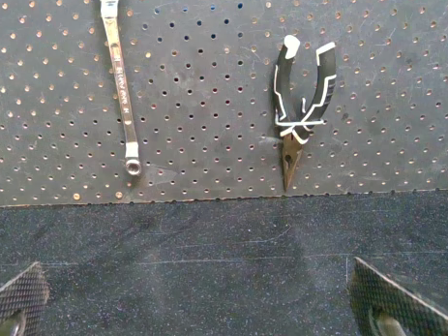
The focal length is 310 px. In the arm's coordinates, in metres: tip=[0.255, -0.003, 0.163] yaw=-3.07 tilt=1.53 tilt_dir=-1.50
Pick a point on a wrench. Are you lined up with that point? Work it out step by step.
Wrench: at (121, 84)
Going straight down, the gripper lands: below the picture
Gap right in the picture ≈ -0.080 m
Gap up in the picture ≈ 0.235 m
Picture right, in the arm's axes = (cos(yaw), sin(yaw)) = (cos(-3.07), sin(-3.07)) = (-0.997, -0.072)
Picture up, in the arm's axes = (-sin(yaw), cos(yaw)) = (0.072, -0.997)
Move = gap right × picture right + gap up × picture up = -0.080 × (-0.997, -0.072) + 0.235 × (0.072, -0.997) = (0.097, -0.229) m
Goal = tip + move = (0.255, -0.003) + (0.097, -0.229) = (0.352, -0.232) m
Distance to move = √(0.097² + (-0.229)²) = 0.249 m
Lined up (within 0.02 m)? 0.249 ≥ 0.02, so no
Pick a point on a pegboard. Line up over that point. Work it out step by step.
Pegboard: at (3, 84)
Going straight down, the gripper lands: below the picture
Gap right in the picture ≈ -0.208 m
Gap up in the picture ≈ 0.244 m
Picture right, in the arm's axes = (cos(yaw), sin(yaw)) = (cos(-3.07), sin(-3.07)) = (-0.997, -0.072)
Picture up, in the arm's axes = (-sin(yaw), cos(yaw)) = (0.072, -0.997)
Move = gap right × picture right + gap up × picture up = -0.208 × (-0.997, -0.072) + 0.244 × (0.072, -0.997) = (0.225, -0.228) m
Goal = tip + move = (0.255, -0.003) + (0.225, -0.228) = (0.480, -0.231) m
Distance to move = √(0.225² + (-0.228)²) = 0.320 m
Lined up before the move (within 0.02 m)? 0.320 ≥ 0.02, so no
